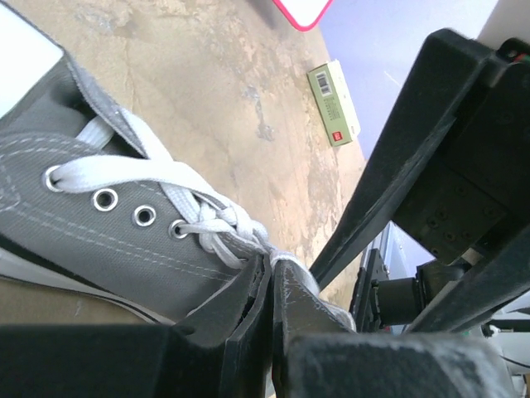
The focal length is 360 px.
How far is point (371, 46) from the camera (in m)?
0.616
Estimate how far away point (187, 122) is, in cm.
24.5
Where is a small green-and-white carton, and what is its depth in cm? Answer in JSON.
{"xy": [333, 104], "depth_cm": 49.9}
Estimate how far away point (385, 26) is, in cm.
59.7
